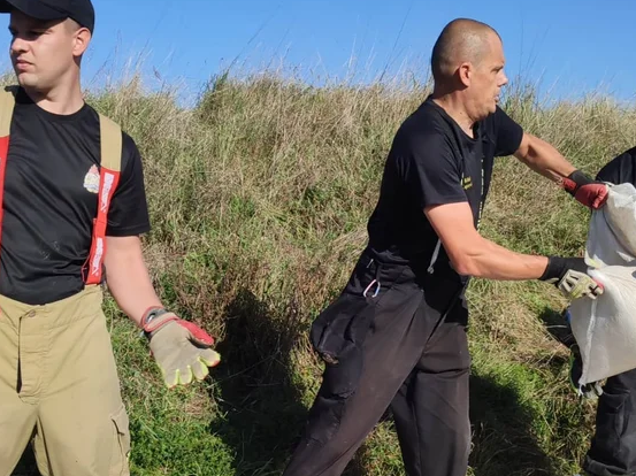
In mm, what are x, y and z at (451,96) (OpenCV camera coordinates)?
(475, -503, 2958)

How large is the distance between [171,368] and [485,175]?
1.44 meters

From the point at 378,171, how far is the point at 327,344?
11.1 feet

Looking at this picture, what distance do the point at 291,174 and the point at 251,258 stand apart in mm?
1235

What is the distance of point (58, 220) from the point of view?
2454 mm

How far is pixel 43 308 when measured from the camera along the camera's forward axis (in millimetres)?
2418

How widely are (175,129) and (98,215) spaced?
3867mm

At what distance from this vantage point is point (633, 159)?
3.51 metres

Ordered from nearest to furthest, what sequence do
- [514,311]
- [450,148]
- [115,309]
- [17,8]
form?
[17,8] < [450,148] < [115,309] < [514,311]

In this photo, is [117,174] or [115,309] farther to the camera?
[115,309]

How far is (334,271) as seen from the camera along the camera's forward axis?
4827 millimetres

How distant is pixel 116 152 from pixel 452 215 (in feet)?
3.58

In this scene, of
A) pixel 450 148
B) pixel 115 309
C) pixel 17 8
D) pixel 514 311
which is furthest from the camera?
pixel 514 311

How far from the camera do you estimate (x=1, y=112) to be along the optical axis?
2395 millimetres

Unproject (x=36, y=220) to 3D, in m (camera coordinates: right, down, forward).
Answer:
(-0.84, -0.05, 2.42)

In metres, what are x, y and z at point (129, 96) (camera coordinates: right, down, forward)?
(-1.53, -1.15, 6.66)

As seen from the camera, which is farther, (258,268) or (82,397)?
(258,268)

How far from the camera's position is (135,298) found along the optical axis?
2.71 meters

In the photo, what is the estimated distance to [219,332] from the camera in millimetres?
4481

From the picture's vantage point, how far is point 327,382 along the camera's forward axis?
2.94 meters

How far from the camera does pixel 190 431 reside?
3.85 meters

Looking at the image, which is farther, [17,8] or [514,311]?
[514,311]

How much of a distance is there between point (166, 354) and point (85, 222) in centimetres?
48
